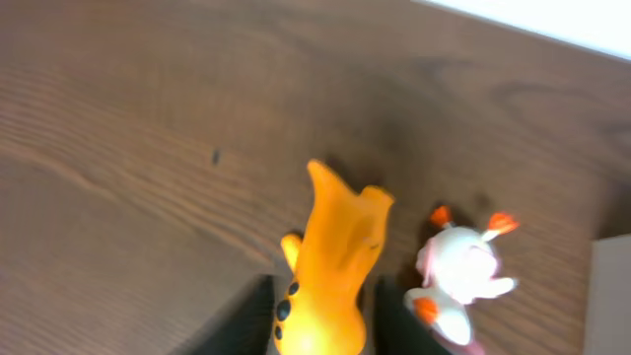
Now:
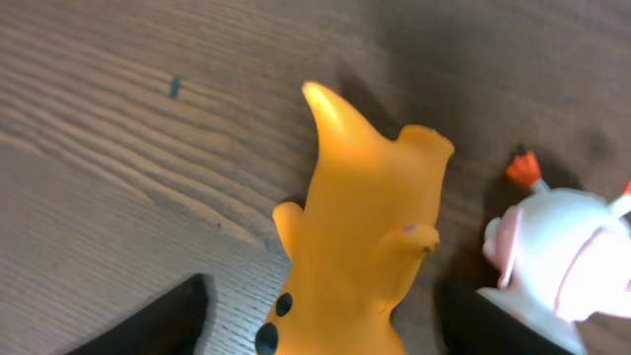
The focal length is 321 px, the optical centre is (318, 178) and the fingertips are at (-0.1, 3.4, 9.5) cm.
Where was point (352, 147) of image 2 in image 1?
[334, 200]
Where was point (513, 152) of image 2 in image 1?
[434, 206]
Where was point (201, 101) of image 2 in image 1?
[234, 166]
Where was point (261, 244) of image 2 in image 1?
[272, 264]
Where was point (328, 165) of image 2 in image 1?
[320, 210]
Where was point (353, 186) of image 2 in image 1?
[334, 221]
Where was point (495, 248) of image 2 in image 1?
[422, 264]
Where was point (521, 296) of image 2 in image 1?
[433, 289]
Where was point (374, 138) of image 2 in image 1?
[347, 195]
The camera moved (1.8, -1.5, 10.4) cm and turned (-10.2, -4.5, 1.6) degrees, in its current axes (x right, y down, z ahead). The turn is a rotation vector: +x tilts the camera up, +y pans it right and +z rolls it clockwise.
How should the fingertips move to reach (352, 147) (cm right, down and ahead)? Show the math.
Match in image 1: (334, 200)
Lens distortion: small
Corrected for the turn = (334, 200) rotated by (10.2, 4.5, -1.6) degrees = (359, 142)
Disparity in x = 359 - 352 = 7 px, too small to triangulate
Depth ≈ 13.7 cm
Right of the camera = (x - centre x) * depth / focal length = (352 - 318) * 13.7 / 321 = 1.5 cm
Down from the camera = (y - centre y) * depth / focal length = (147 - 178) * 13.7 / 321 = -1.3 cm
From the fingertips = (right, down, depth) - fingertips = (1.5, -1.3, 13.7) - (-0.1, 3.4, 9.5) = (1.6, -4.7, 4.2) cm
Between the fingers? no
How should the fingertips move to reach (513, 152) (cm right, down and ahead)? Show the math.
Match in image 1: (434, 206)
Lens distortion: small
Corrected for the turn = (434, 206) rotated by (10.2, 4.5, -1.6) degrees = (464, 145)
Disparity in x = 464 - 513 = -49 px
Pixels from centre = 464 - 318 = 146 px
Depth = (focal length * move right - pixels from centre * move ahead) / disparity = (321 * 1.8 - 146 * 10.4) / (-49) = (577.8 - 1518.4) / (-49) = -940.6 / (-49) = 19.2 cm
Right of the camera = (x - centre x) * depth / focal length = (513 - 318) * 19.2 / 321 = 11.7 cm
Down from the camera = (y - centre y) * depth / focal length = (152 - 178) * 19.2 / 321 = -1.6 cm
From the fingertips = (right, down, depth) - fingertips = (11.7, -1.6, 19.2) - (-0.1, 3.4, 9.5) = (11.8, -5.0, 9.7) cm
Between the fingers? no
